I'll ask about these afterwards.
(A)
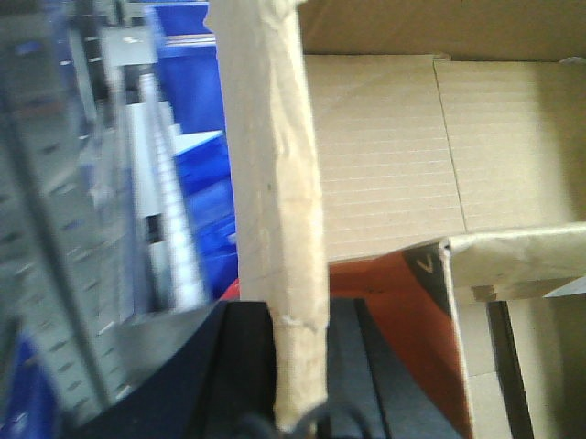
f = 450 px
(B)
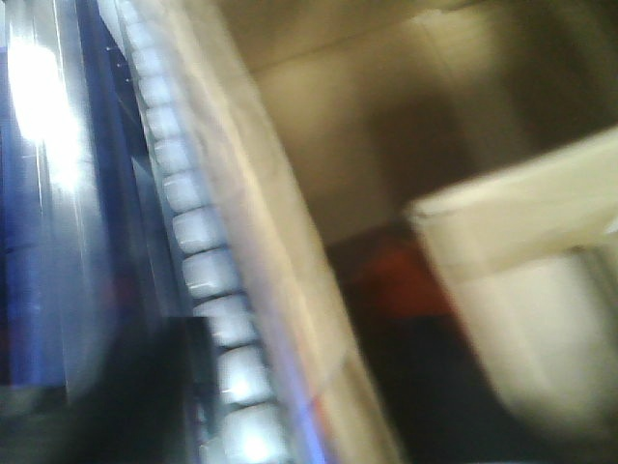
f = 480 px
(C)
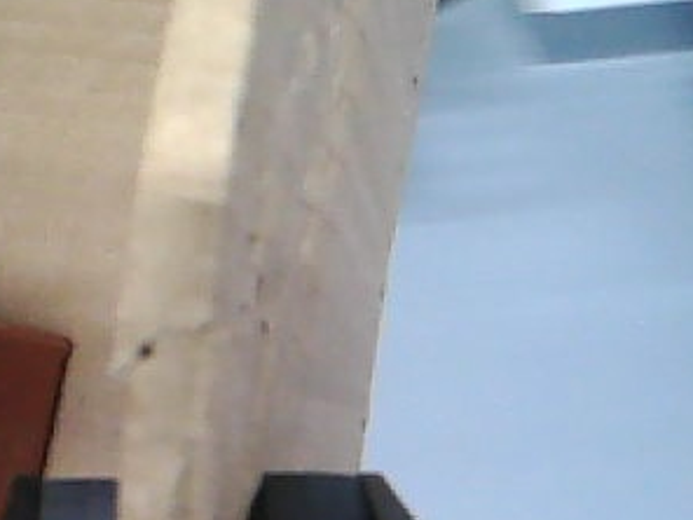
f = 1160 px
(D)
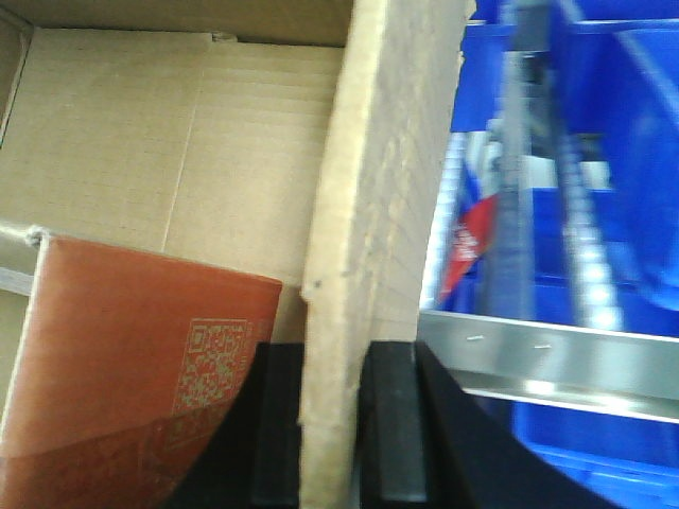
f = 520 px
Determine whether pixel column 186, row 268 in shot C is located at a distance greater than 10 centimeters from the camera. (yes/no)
No

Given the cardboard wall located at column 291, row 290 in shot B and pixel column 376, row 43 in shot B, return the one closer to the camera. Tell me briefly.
The cardboard wall located at column 291, row 290 in shot B is closer.

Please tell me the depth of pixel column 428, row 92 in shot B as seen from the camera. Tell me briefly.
It's roughly 37.1 centimeters from the lens.

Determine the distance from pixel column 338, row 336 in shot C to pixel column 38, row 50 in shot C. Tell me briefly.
Just about 17.1 centimeters.

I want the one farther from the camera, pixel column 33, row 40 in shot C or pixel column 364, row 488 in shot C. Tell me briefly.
Pixel column 33, row 40 in shot C sits farther back.

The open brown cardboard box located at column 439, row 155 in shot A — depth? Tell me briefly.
32.5 centimeters, roughly.

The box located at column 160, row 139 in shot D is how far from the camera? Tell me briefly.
Somewhere near 32.2 centimeters.

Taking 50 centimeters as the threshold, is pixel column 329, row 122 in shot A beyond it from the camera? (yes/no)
No

